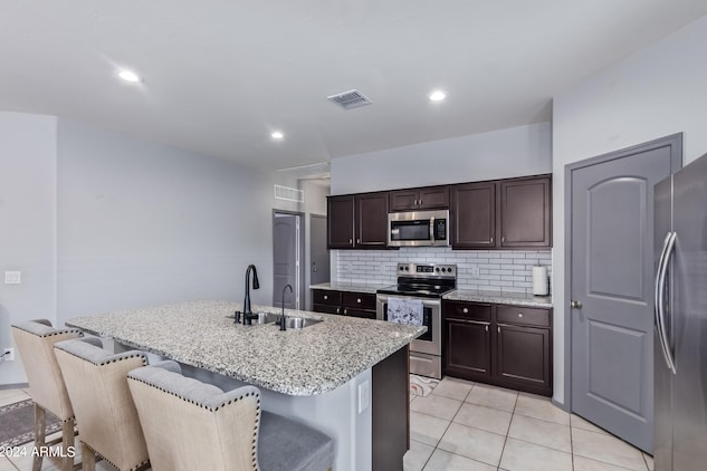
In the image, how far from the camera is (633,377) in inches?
94.9

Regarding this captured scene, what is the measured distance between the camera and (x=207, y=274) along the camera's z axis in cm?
481

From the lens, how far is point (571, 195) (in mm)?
2911

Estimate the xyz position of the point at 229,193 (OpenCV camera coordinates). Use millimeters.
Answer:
(-1854, -627, 5224)

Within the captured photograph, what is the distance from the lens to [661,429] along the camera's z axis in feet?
5.87

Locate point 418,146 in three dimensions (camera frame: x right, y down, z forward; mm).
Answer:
(832, -1142, 4485)

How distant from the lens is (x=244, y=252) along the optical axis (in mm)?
5398

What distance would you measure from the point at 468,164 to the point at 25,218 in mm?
4642

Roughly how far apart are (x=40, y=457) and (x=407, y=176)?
4.14 meters

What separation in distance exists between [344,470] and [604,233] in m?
2.44

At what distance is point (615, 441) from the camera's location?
2.50m

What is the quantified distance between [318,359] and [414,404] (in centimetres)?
198

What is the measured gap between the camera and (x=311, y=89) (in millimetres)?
2862

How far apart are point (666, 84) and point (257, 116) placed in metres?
3.18

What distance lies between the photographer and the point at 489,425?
275cm

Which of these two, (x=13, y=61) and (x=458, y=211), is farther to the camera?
(x=458, y=211)

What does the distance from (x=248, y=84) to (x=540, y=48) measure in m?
2.11

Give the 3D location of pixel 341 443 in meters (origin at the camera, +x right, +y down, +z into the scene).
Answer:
(-0.05, 0.90, 1.52)

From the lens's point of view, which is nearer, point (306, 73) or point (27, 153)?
point (306, 73)

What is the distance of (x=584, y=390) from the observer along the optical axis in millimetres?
2792

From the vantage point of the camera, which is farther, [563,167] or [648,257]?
[563,167]

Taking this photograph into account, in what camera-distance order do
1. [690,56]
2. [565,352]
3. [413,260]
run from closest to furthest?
[690,56] → [565,352] → [413,260]

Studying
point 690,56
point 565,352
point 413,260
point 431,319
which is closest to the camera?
point 690,56
